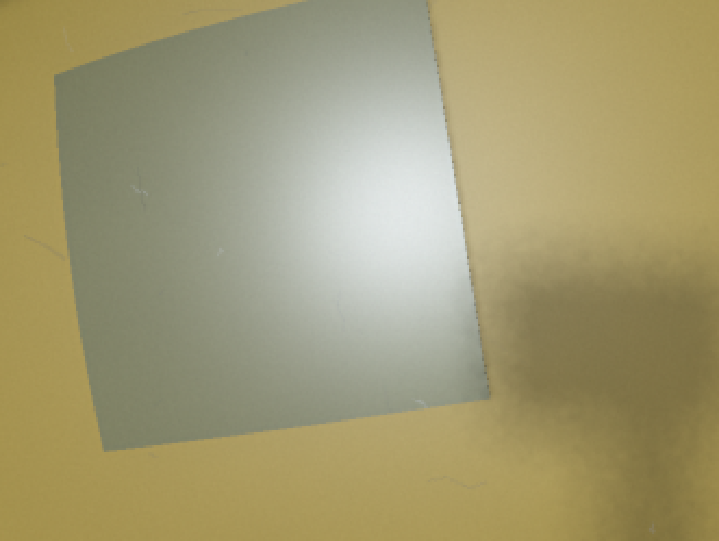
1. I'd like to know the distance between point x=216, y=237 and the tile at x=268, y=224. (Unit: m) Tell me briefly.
Somewhere around 0.010m.
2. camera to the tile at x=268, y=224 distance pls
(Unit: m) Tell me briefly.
0.118m or so.
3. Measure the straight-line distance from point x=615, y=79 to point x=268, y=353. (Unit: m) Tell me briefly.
It's about 0.075m.
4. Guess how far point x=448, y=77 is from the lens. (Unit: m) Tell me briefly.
Approximately 0.115m.
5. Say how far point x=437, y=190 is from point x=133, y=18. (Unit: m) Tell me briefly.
That's roughly 0.069m.
